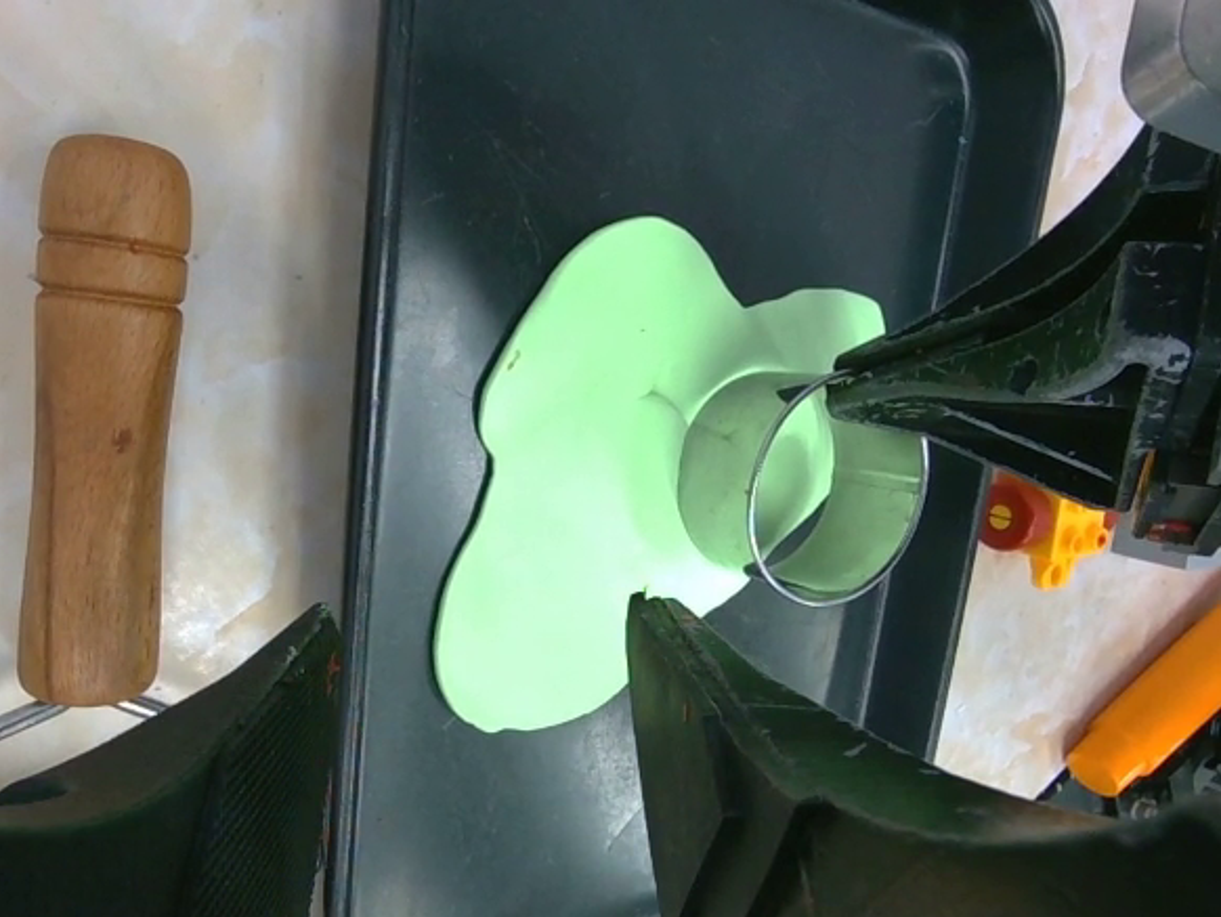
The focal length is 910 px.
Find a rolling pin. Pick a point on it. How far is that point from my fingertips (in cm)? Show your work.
Where the fingertips would meet: pixel (497, 621), depth ~ 14.9 cm
Rolling pin: pixel (114, 198), depth ~ 17.2 cm
Ahead = object depth - fingertip depth = 17.2 - 14.9 = 2.3 cm
Right of the fingertips ~ -7.3 cm
Down from the fingertips ~ -7.8 cm
Total distance = sqrt(ahead**2 + right**2 + down**2) = sqrt(2.3**2 + (-7.3)**2 + (-7.8)**2) = 10.9 cm
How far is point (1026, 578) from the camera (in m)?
0.394
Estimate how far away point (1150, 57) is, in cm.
11.9
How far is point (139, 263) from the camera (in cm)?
17.6
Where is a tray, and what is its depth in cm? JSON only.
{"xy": [825, 126], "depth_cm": 28.6}
